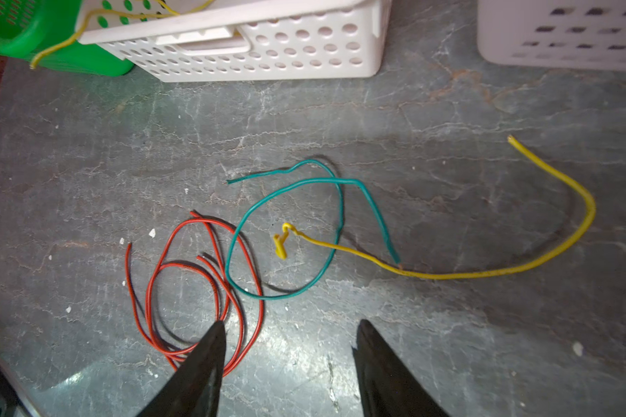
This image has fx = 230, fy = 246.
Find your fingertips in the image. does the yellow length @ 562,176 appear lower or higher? higher
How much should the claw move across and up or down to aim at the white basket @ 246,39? left 29 mm; up 110 mm
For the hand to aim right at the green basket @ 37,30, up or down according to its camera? up
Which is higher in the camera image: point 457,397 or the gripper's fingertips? the gripper's fingertips
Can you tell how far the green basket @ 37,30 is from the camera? 202 mm
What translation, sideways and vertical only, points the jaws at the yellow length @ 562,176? right 155 mm; up 41 mm
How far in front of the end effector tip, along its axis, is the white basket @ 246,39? 126 mm
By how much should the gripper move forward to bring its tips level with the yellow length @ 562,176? 64 mm
